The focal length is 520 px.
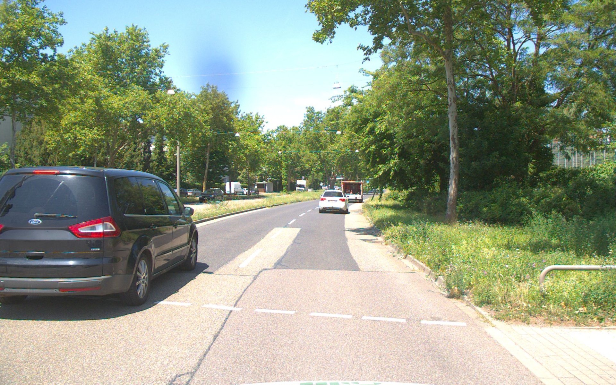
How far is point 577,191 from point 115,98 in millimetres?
35461

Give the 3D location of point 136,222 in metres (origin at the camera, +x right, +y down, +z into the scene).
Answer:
(-2.12, 0.38, 6.21)

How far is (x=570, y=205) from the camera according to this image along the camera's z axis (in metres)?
16.5

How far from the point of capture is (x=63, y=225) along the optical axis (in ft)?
16.4

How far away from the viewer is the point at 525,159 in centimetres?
2428

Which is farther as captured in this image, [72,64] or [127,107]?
[127,107]

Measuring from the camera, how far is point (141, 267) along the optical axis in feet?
21.0

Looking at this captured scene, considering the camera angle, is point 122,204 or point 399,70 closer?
point 122,204

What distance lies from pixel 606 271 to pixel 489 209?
12911 mm

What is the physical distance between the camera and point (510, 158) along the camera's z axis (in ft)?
68.7

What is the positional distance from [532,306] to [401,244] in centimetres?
655

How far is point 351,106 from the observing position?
3317 centimetres

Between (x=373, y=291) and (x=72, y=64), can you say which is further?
(x=72, y=64)

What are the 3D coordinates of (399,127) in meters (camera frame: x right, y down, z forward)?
(4.82, -3.30, 28.90)

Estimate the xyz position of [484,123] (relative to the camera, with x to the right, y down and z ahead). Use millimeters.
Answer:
(6992, -2561, 21110)

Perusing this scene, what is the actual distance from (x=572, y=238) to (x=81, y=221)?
343 inches

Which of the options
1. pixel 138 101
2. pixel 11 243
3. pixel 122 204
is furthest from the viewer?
pixel 138 101

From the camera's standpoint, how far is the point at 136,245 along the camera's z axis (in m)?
6.22

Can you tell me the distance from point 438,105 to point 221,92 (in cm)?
4300

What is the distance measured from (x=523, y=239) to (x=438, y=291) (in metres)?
5.69

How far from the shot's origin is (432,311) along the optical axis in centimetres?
631

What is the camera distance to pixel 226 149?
6658cm

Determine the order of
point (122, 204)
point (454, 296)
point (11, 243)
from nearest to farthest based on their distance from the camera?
1. point (11, 243)
2. point (122, 204)
3. point (454, 296)
